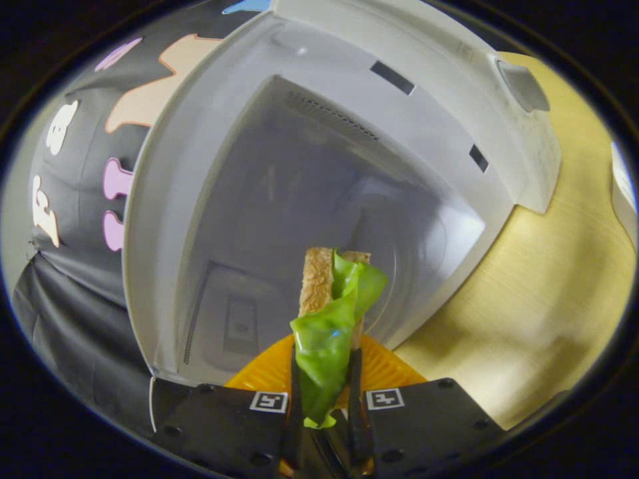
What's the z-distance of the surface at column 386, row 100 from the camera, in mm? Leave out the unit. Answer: 75
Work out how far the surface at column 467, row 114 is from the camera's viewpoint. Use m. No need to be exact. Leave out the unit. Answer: 0.07
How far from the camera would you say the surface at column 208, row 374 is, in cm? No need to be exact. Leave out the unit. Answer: 16
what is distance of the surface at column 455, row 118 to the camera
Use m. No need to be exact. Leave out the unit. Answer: 0.08
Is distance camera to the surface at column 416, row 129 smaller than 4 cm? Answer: no
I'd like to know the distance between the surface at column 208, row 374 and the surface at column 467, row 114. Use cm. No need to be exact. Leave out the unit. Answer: 32
